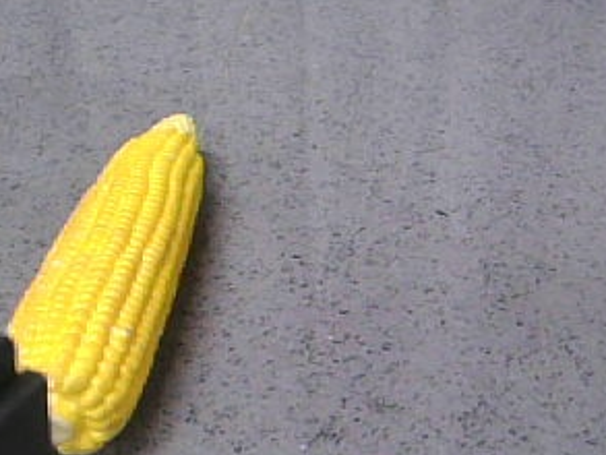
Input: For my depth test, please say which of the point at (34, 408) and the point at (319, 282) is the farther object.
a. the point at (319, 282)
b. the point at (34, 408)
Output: a
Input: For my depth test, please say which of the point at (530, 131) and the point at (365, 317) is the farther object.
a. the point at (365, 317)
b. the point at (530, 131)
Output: b
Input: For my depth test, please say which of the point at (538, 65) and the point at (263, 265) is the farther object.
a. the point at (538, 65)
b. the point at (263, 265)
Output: a
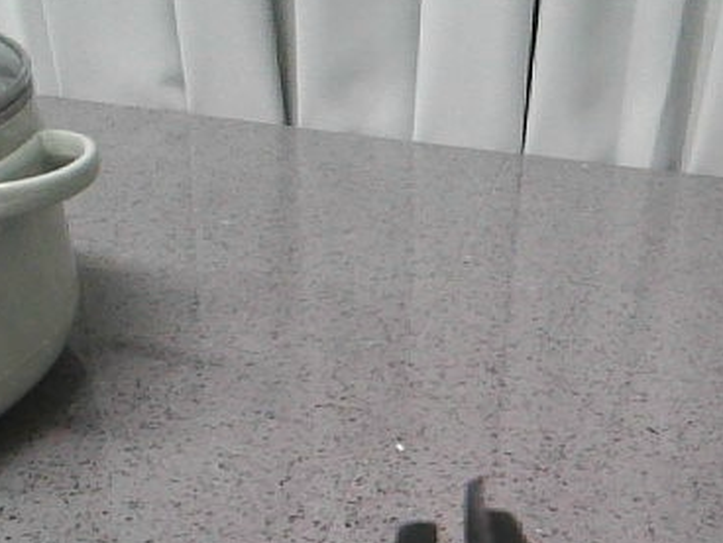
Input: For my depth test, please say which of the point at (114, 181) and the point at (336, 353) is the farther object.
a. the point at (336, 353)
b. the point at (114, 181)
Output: b
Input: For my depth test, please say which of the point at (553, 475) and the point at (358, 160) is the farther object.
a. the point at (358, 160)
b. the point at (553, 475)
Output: a
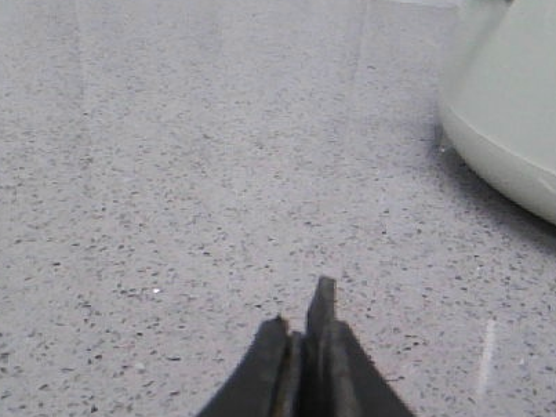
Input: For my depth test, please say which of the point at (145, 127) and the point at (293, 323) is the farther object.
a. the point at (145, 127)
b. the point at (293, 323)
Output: a
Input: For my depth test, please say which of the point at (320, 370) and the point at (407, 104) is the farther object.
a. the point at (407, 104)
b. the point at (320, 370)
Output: a
